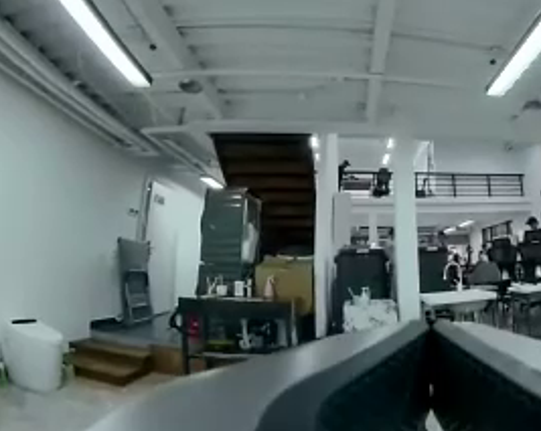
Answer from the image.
From the camera, how far is the point at 331,330? A rough figure will do. Write numbers in words. three hundred twenty-three centimetres
From the camera, how far is the point at 264,191? A rough figure will do. Write numbers in words. four hundred thirty-nine centimetres
From the camera, how far is the point at 448,88? A rough figure will do. Write numbers in words. two hundred forty centimetres
From the camera, how far is the point at 248,61? A rough figure will do. Write numbers in words. two hundred sixty-two centimetres
From the camera, how far is the point at 179,300? A rough figure will do. Write numbers in words. two hundred seventy-nine centimetres
From the camera, how far is the point at 229,207? A rough figure will do. Write numbers in words. three hundred fifty-six centimetres
What is the distance between the camera and the point at 148,136? A rough figure will do. Write numbers in words. three hundred eighty-nine centimetres
